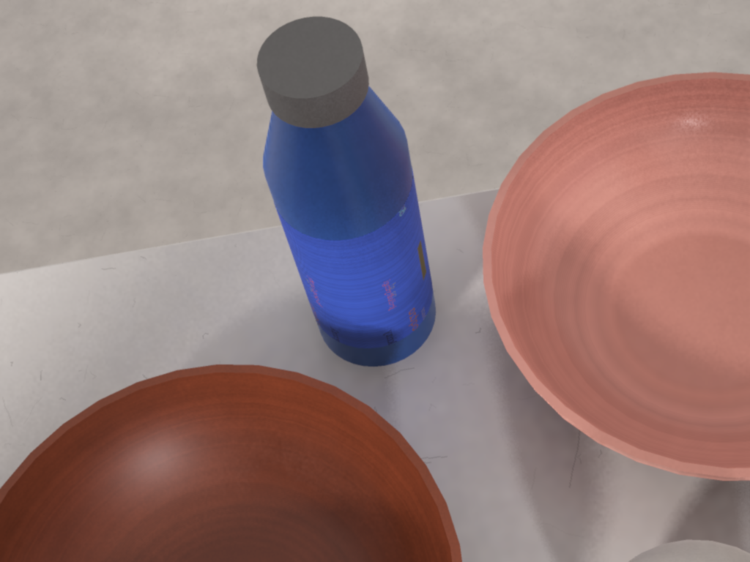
Is it the case that the point at (337, 438) is closer to the camera than the point at (638, 72)? (Y/N)
Answer: Y.
depth of the bottle at (345, 194)
Answer: It's roughly 352 millimetres from the lens.
Give an estimate of the distance between the bottle at (345, 194) and the point at (609, 273).
Answer: Straight line: 137 millimetres.
From where this photo was taken, how far away is the point at (693, 451)?
Answer: Depth: 393 millimetres.
From where the camera stands, is the point at (609, 273) or the point at (442, 125) closer?
Answer: The point at (609, 273) sits closer.
Is the point at (384, 550) farther from the camera than the point at (237, 317)? (Y/N)
Answer: N.
